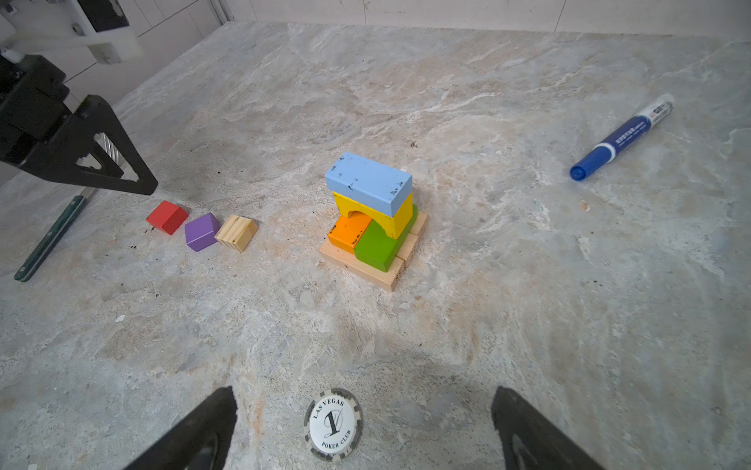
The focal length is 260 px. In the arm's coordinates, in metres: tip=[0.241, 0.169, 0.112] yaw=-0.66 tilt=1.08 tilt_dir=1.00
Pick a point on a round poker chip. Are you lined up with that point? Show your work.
Round poker chip: pixel (333, 424)
Going straight down, the gripper lands at: (384, 425)
Error right in the image ≈ -0.035 m
Error up in the image ≈ 0.001 m
Image right, in the arm's axes = (cos(yaw), sin(yaw)) = (cos(-0.66), sin(-0.66)) = (0.790, -0.613)
Image up, in the arm's axes = (-sin(yaw), cos(yaw)) = (0.613, 0.790)
Move = error right · image right + error up · image up = -0.035 · (0.790, -0.613) + 0.001 · (0.613, 0.790) = (-0.027, 0.022) m
New position = tip + move = (0.241, 0.169) + (-0.027, 0.022) = (0.214, 0.191) m
Length of the move = √((-0.027)² + 0.022²) = 0.035 m
Lined up (within 0.02 m)? 0.035 ≥ 0.02, so no
